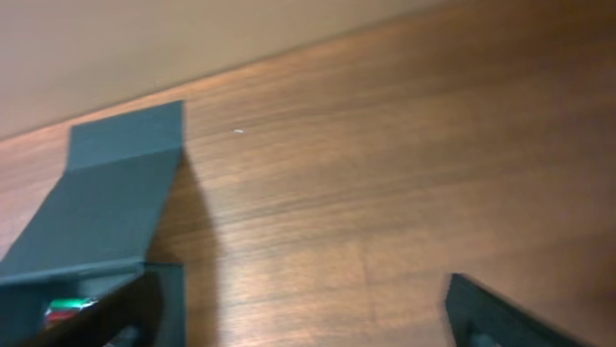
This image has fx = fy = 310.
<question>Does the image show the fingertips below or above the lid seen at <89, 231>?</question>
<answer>Below.</answer>
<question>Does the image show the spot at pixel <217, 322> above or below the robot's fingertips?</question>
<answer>Below.</answer>
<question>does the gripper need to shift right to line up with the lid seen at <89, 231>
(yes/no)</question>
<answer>No.</answer>
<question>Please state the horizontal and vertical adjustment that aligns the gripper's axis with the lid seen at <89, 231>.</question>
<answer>Left by 0.262 metres, down by 0.148 metres.</answer>
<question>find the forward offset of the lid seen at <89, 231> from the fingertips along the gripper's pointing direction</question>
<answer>0.235 metres.</answer>
